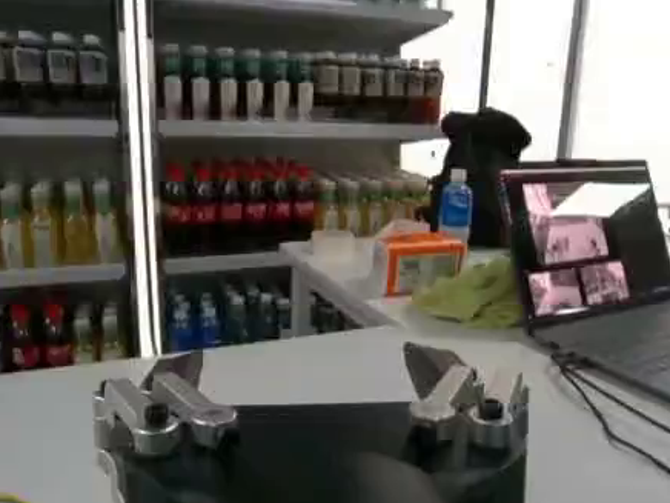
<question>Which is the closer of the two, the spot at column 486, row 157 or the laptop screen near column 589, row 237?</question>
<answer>laptop screen near column 589, row 237</answer>
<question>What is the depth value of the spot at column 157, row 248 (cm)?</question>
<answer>120.7</answer>
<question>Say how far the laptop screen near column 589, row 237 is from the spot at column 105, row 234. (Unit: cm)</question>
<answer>106.5</answer>
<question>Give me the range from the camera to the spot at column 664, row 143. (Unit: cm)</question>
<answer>292.1</answer>
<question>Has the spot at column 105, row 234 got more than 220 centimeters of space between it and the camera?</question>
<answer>no</answer>
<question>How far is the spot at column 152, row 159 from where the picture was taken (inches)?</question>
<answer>45.5</answer>
